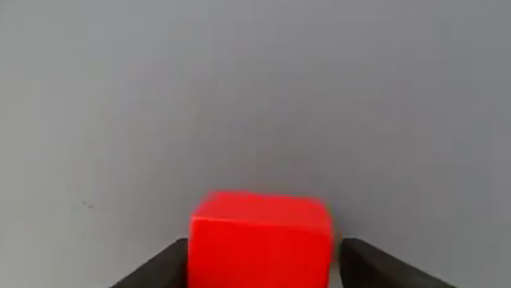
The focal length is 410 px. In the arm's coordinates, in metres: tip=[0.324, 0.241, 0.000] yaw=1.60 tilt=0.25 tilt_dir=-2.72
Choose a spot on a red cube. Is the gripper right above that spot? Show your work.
Red cube: pixel (260, 239)
Where the gripper would land: (269, 261)
Gap right in the picture ~ -0.002 m
Gap up in the picture ~ 0.012 m
Picture right, in the arm's axes = (cos(yaw), sin(yaw)) = (cos(1.60), sin(1.60)) = (-0.029, 1.000)
Picture up, in the arm's axes = (-sin(yaw), cos(yaw)) = (-1.000, -0.029)
Move = gap right * picture right + gap up * picture up = -0.002 * (-0.029, 1.000) + 0.012 * (-1.000, -0.029) = (-0.012, -0.002) m
New position = tip + move = (0.324, 0.241) + (-0.012, -0.002) = (0.312, 0.239) m
Length of the move = sqrt((-0.012)**2 + (-0.002)**2) = 0.012 m
Lined up (within 0.02 m)? 0.012 < 0.02, so yes
